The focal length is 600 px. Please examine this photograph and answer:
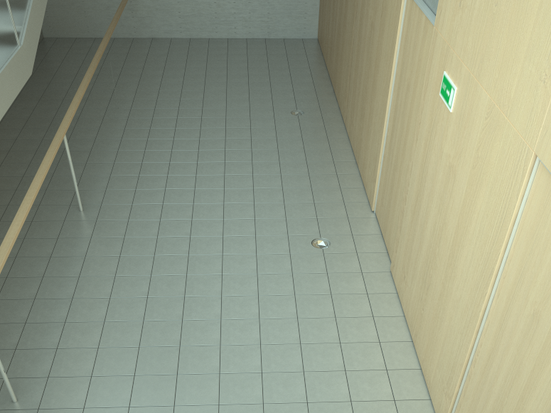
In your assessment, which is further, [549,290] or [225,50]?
[225,50]

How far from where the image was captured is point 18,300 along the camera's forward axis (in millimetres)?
5201

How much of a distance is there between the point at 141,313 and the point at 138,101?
4.71 m

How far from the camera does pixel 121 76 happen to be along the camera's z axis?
9.96m

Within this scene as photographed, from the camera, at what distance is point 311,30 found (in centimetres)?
1168

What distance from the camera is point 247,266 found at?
5702mm

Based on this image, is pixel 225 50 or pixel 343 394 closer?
pixel 343 394

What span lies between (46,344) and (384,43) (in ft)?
13.5

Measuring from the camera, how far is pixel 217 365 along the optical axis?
4529 millimetres

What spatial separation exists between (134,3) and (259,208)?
20.1 feet

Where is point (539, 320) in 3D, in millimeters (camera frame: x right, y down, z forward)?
(1240, 524, 2802)

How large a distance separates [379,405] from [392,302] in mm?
1250

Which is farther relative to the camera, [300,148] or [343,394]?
[300,148]

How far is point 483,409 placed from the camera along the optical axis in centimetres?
335

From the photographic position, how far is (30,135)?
810cm

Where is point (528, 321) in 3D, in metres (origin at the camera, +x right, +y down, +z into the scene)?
(1.24, 0.55, 2.91)

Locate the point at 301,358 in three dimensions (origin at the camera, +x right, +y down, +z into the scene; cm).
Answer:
(21, 116, 462)

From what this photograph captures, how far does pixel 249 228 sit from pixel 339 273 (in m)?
1.14

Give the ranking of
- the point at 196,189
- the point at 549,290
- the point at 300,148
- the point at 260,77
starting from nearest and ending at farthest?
the point at 549,290
the point at 196,189
the point at 300,148
the point at 260,77

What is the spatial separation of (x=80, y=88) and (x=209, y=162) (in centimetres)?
156

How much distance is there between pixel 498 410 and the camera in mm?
3147

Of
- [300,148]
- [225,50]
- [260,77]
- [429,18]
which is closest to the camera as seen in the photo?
[429,18]

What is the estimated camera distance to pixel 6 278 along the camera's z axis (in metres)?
5.48
